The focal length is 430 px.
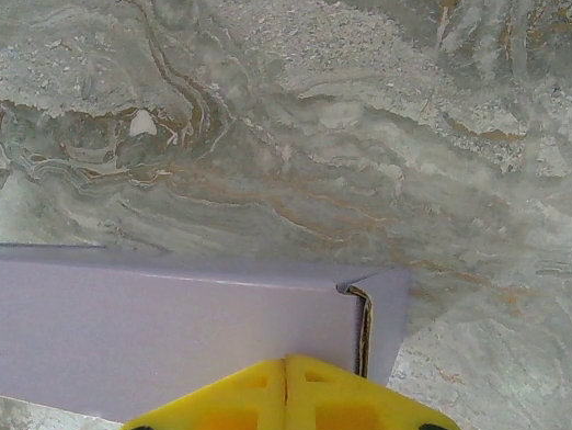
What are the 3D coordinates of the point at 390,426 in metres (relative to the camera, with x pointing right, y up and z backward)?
(0.016, -0.031, -0.063)

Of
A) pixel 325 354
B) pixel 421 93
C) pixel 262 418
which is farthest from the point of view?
pixel 421 93

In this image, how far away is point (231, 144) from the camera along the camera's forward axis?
26.2 cm

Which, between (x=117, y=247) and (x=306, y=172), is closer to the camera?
(x=306, y=172)

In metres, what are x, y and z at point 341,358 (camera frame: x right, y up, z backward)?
(0.012, -0.031, -0.094)

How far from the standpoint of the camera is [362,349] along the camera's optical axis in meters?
0.094

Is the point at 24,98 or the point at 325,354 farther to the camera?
the point at 24,98

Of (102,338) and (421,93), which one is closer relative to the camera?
(102,338)

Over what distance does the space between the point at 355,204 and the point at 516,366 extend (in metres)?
0.112

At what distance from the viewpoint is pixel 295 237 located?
24.6cm

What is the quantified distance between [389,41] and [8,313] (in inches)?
8.52

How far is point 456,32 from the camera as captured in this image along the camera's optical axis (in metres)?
0.223

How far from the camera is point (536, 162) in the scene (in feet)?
0.683

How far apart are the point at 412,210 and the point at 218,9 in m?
0.174

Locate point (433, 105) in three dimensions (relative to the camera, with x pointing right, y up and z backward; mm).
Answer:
(77, 57, -225)

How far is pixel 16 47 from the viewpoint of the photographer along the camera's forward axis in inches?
12.85

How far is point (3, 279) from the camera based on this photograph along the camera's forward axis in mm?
129

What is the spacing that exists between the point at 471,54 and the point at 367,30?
0.187 feet

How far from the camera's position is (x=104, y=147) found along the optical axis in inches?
11.57

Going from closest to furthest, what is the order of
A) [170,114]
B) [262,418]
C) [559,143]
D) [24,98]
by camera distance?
[262,418] → [559,143] → [170,114] → [24,98]

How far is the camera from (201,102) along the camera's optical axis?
0.888 ft

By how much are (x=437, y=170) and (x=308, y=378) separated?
169 millimetres

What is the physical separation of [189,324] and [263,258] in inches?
5.68
